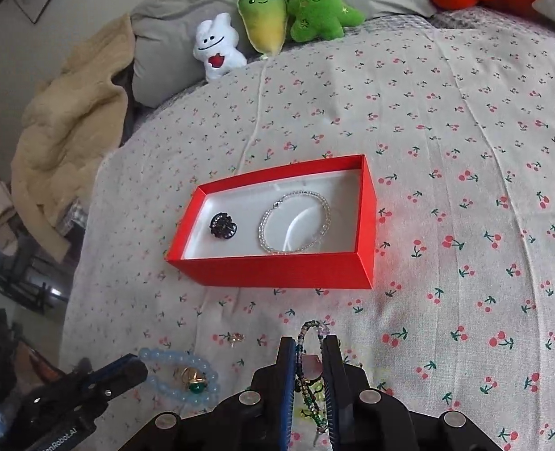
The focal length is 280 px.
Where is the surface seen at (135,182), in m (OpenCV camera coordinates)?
(-0.318, -0.107, 0.558)

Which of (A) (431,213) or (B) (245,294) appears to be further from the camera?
(B) (245,294)

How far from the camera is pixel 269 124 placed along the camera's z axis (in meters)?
0.394

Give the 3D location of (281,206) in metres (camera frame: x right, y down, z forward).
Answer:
(0.003, -0.016, 0.245)

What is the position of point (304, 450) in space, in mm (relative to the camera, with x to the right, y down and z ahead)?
(14, 155, 144)

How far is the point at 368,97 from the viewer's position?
1.069 ft

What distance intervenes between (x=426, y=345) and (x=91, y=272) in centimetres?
56.7

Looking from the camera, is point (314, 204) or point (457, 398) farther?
point (314, 204)

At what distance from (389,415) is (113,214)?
647 mm

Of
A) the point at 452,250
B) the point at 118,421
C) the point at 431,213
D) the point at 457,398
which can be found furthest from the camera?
the point at 118,421

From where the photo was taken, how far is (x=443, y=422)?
50 millimetres

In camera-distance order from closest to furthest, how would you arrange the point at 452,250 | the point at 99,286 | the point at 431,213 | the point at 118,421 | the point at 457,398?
the point at 457,398 < the point at 452,250 < the point at 431,213 < the point at 118,421 < the point at 99,286

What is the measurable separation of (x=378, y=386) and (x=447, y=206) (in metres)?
0.159

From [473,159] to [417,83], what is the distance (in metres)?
0.163

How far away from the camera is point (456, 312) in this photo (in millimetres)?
154

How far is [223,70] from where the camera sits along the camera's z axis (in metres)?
0.593

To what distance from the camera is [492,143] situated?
214mm

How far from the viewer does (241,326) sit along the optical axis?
234 mm

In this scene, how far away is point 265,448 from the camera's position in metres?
0.054

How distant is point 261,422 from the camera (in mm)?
63

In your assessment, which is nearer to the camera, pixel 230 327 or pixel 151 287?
pixel 230 327

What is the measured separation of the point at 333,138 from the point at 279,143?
0.242 feet

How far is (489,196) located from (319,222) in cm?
15.6
